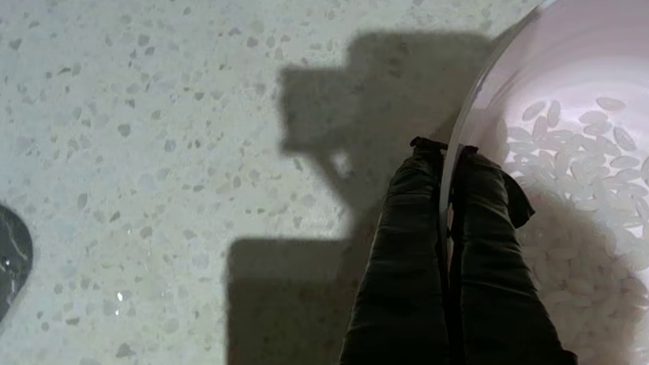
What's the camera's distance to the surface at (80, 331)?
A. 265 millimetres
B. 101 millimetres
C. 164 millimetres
C
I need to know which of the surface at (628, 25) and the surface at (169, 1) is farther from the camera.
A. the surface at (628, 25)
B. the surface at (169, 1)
B
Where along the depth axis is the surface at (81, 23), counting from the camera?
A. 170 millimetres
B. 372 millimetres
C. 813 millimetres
A
